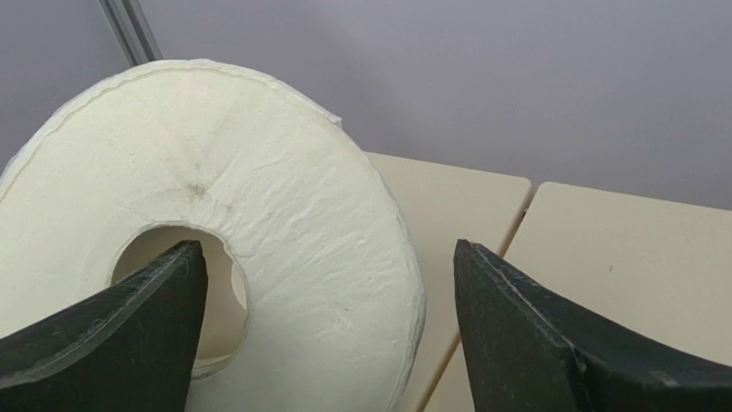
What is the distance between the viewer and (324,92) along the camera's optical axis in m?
0.589

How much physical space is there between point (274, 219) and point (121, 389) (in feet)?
0.171

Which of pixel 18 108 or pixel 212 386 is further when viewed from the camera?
pixel 18 108

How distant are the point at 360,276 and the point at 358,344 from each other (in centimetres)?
1.5

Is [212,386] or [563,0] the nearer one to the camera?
[212,386]

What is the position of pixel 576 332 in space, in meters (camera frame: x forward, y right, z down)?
(0.090, 0.031, 0.018)

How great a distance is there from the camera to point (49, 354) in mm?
77

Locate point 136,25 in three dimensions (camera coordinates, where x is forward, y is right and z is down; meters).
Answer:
(0.674, -0.270, -0.212)

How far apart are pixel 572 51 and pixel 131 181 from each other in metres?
0.370

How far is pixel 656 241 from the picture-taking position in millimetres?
258

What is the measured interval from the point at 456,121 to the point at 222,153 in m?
0.410

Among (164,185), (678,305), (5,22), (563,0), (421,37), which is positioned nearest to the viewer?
(164,185)

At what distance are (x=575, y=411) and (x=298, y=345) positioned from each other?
0.236 feet

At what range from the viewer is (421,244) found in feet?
0.950

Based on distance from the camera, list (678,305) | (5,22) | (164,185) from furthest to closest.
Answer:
(5,22) → (678,305) → (164,185)

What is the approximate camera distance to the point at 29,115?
62.0 cm

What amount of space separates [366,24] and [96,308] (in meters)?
0.446

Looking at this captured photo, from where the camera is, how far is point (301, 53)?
0.570 metres

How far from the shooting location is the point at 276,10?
1.802 ft

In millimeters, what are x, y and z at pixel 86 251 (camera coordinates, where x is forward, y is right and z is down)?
(133, -65, 10)

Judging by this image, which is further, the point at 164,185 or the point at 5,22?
the point at 5,22

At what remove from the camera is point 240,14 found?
22.78 inches

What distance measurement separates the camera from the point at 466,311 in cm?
13.6
